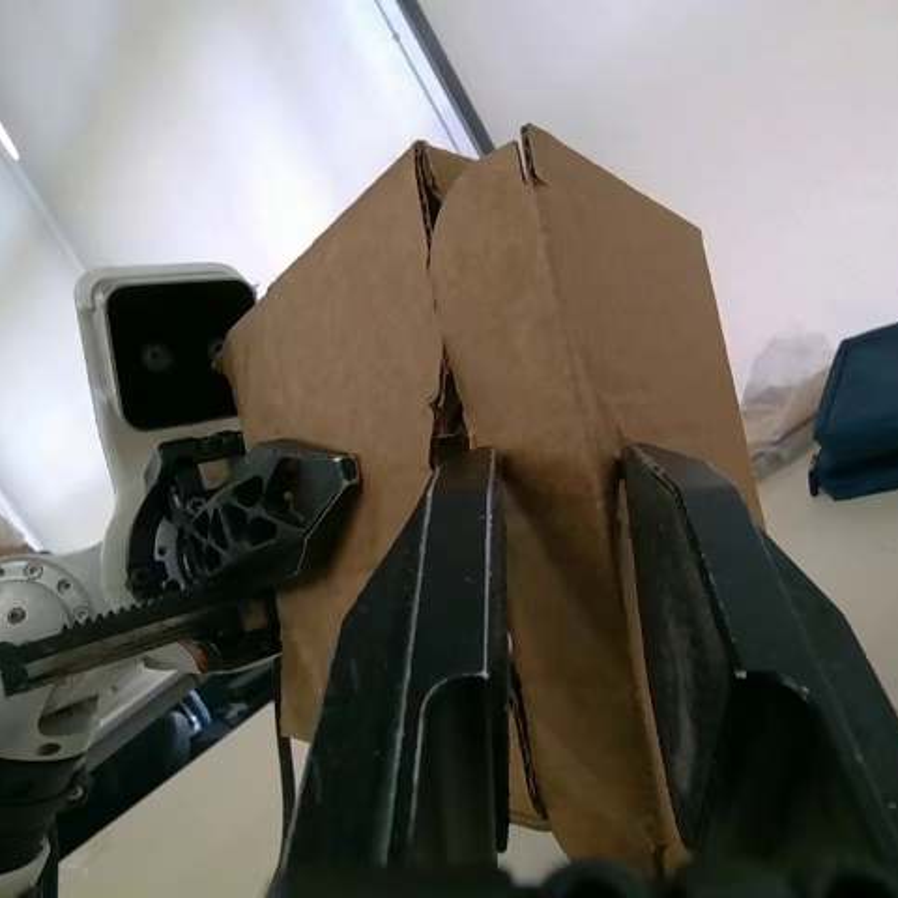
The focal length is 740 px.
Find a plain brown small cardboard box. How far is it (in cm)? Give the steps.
Position in the image: (513, 279)
Opposite edges: (447, 153), (555, 835)
Size in the image = √((555 - 447)² + (835 - 153)²) = 690 px
Real size ≈ 10.1 cm
Distance from the camera = focal length × real size / size in the image = 740 × 10.1 / 690 = 10.8 cm
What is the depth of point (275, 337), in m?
0.159
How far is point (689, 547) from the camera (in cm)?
6.9
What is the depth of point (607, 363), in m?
0.103
